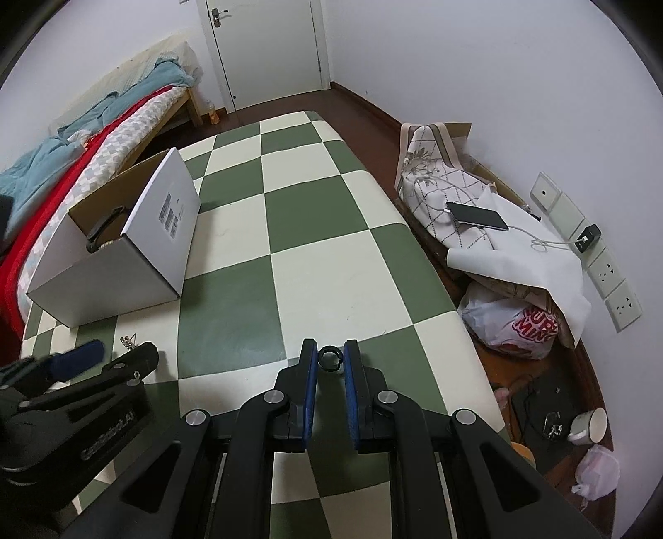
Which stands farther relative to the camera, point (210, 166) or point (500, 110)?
point (500, 110)

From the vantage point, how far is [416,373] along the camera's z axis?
12.6 centimetres

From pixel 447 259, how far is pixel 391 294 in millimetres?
382

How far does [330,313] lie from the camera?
0.497 ft

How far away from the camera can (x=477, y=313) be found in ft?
1.682

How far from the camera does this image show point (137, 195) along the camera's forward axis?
0.198m

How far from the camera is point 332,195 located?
213 millimetres

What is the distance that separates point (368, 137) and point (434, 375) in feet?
4.354

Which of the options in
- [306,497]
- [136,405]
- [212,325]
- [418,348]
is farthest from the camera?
[212,325]

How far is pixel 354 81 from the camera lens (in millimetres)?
1381

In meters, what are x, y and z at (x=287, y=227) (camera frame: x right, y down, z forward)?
(-0.033, -0.043, 0.196)

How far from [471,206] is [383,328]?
0.535 m

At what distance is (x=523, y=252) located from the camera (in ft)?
1.307

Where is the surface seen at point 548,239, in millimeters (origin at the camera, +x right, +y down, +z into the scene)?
(489, -96, 411)

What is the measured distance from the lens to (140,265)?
131 millimetres

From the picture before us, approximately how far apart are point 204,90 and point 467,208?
7.116ft

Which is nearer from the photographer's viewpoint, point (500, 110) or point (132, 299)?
point (132, 299)

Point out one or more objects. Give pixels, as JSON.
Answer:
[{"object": "cup", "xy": [591, 425]}, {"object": "box", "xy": [108, 274]}, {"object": "black ring", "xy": [330, 359]}]
